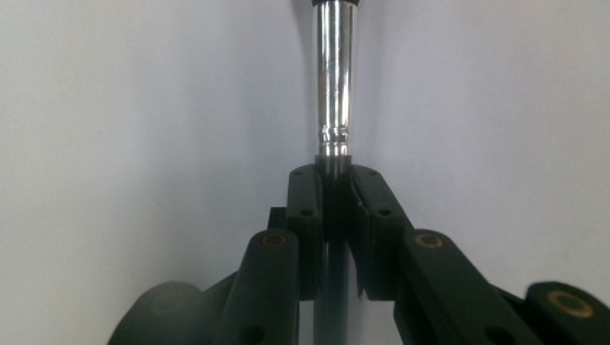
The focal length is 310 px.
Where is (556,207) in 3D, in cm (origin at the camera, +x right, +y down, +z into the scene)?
(8.9, 1.3, 11.0)

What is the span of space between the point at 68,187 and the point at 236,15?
0.10m

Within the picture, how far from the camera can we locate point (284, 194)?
0.12 metres

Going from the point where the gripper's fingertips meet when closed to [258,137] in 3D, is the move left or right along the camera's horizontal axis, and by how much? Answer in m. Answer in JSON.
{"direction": "left", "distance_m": 0.026}

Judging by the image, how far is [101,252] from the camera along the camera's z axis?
0.404 ft

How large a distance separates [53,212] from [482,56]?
175 mm

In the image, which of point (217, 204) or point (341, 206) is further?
point (217, 204)

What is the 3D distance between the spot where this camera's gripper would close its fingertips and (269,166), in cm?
2.4

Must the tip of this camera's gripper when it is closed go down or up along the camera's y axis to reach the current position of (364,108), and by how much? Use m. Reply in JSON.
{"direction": "up", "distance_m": 0.030}

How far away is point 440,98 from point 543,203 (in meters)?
0.05

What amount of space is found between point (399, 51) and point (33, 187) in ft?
0.50

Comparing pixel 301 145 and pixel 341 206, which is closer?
pixel 341 206

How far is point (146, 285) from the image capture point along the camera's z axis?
12.2 cm

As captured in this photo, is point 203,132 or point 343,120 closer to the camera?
point 343,120

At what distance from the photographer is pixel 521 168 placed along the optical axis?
0.364 ft

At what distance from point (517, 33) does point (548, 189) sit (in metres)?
0.06

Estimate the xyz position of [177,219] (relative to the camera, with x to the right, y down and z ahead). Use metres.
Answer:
(-0.049, 0.018, 0.121)

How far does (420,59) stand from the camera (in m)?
0.11

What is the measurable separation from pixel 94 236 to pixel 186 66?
76 mm

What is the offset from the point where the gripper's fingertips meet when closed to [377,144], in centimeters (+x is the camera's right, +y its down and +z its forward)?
(1.8, -1.7, 0.2)

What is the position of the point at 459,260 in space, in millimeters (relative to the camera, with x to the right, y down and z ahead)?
(30, 18, 61)

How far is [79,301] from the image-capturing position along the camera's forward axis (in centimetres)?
12.5

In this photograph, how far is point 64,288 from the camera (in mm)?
125

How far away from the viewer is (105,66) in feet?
0.40

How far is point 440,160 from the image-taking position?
0.11 m
